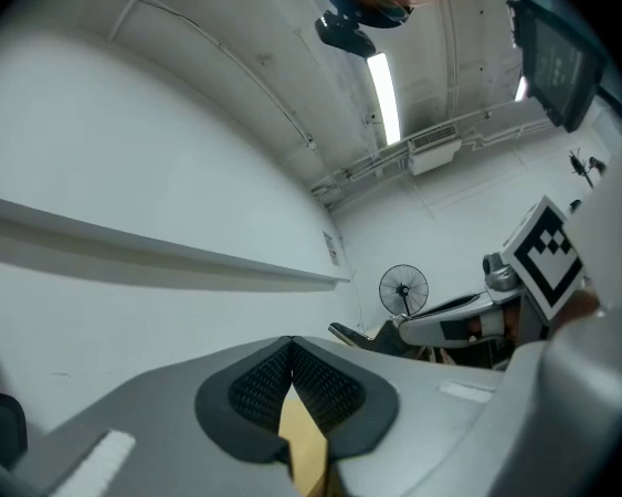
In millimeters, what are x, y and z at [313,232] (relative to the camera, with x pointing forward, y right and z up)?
(2097, 29, 203)

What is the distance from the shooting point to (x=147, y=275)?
1.695 ft

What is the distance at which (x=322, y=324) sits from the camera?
1.732 metres

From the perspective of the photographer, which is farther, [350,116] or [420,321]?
[350,116]

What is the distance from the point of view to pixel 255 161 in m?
1.500

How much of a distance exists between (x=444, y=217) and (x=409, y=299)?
1.528 m

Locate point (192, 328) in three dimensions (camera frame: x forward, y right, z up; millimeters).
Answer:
(610, -545, -369)

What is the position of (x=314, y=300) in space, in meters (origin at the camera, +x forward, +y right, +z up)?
(1.789, 0.042, -0.582)

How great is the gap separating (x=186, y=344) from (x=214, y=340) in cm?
15.2

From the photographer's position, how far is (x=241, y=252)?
0.887m

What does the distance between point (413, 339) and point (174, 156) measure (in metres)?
1.144

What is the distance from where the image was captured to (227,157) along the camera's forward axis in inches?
43.64

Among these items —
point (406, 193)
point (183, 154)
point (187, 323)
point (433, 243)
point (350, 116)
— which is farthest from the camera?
point (406, 193)

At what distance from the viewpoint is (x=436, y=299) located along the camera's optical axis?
7.274ft

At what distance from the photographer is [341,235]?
3.243 metres

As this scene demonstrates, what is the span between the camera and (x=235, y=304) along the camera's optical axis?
89.6cm

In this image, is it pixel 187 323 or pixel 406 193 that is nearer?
pixel 187 323

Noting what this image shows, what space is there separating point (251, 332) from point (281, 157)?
2128 millimetres

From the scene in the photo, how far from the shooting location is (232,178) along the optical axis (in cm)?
107.9

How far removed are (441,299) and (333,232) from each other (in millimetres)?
2114

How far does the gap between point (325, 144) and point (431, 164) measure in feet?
6.012

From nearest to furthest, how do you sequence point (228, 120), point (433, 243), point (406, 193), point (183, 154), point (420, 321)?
point (420, 321)
point (183, 154)
point (228, 120)
point (433, 243)
point (406, 193)

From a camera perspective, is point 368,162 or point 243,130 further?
point 368,162
